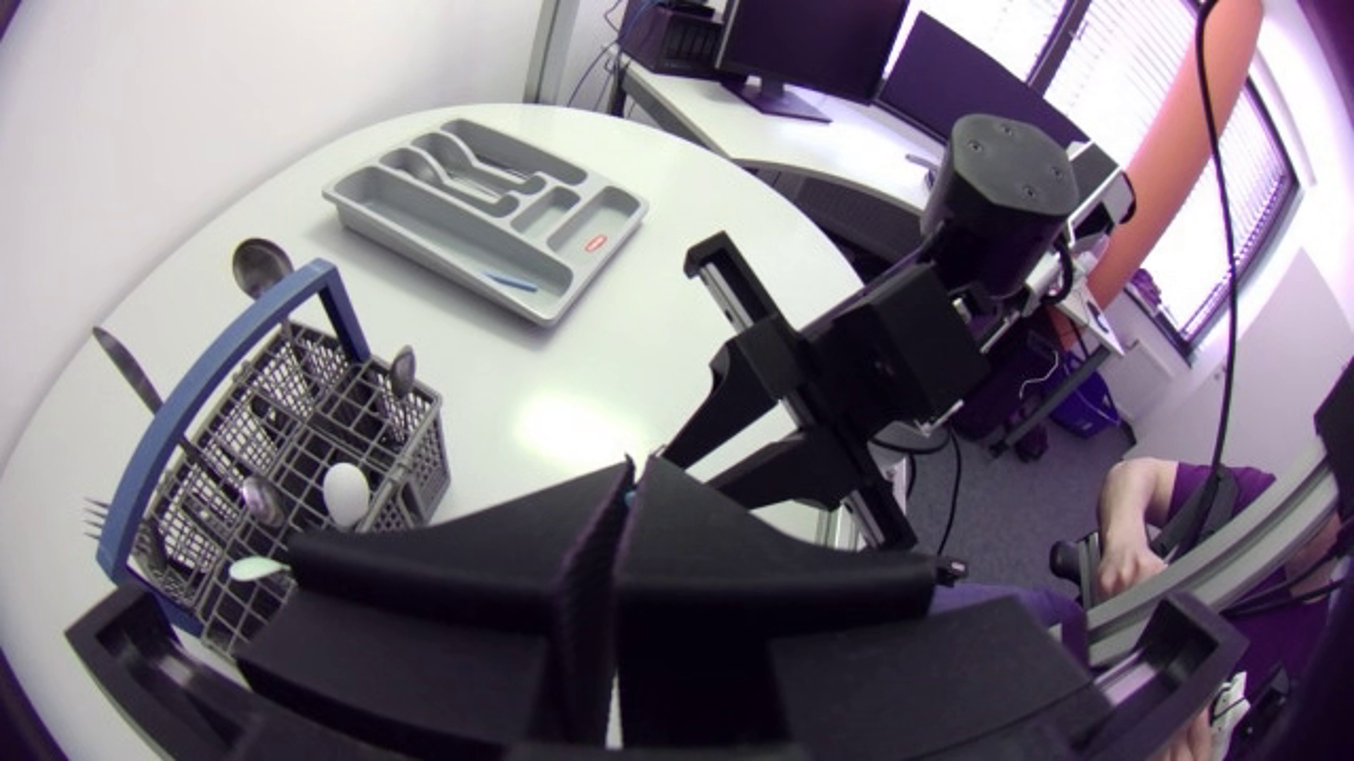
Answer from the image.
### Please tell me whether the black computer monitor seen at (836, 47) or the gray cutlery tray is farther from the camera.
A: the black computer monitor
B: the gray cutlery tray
A

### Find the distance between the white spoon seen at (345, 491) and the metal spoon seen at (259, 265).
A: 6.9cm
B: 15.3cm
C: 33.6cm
B

